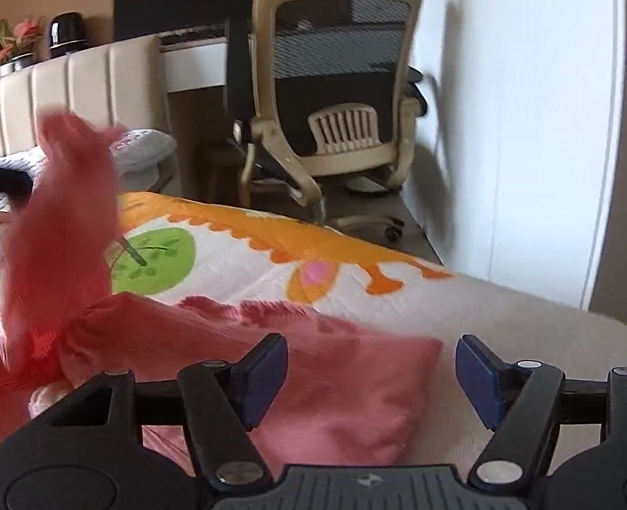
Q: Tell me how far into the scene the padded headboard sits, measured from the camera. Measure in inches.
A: 56.7 inches
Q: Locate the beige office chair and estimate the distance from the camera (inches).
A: [340, 87], 43.9 inches
